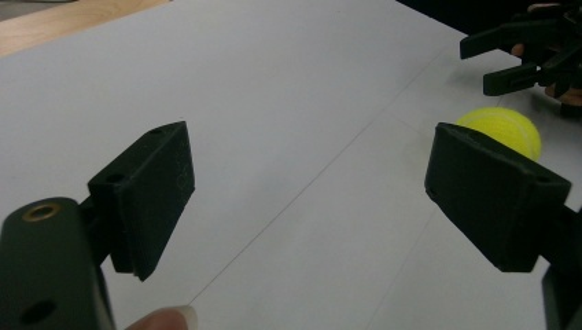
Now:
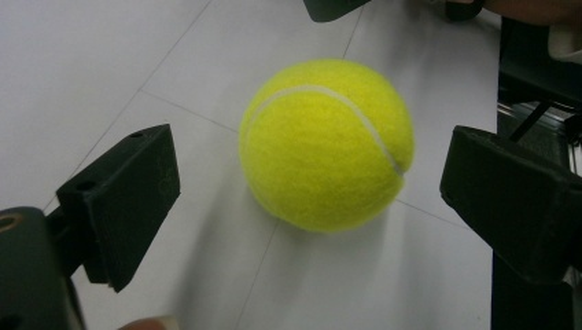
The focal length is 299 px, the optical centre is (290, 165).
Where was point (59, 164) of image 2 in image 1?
[352, 130]
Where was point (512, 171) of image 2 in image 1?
on the gripper
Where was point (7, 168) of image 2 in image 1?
[333, 126]
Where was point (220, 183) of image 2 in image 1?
[422, 159]
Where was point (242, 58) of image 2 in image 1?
[431, 108]
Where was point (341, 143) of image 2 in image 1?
[510, 136]
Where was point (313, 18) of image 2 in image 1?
[485, 92]
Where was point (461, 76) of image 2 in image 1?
[568, 148]
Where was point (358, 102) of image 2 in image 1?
[519, 123]
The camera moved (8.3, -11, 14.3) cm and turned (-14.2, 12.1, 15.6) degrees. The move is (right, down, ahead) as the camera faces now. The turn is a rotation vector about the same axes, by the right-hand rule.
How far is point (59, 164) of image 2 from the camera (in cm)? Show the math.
Match in image 1: (352, 130)
Lens distortion: small
With the camera's turn undone = (352, 130) rotated by (14.2, -12.1, -15.6) degrees = (268, 45)
Disparity in x = 268 - 59 = 209 px
Pixels from centre = 268 - 290 = -22 px
Depth = (focal length * move right - pixels from centre * move ahead) / disparity = (299 * 8.3 - (-22) * 14.3) / 209 = (2481.7 - (-314.6)) / 209 = 2796.3 / 209 = 13.4 cm
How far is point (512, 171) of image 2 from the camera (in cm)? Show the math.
Match in image 1: it moves with the camera, so can't triangulate
Depth ≈ 7.0 cm
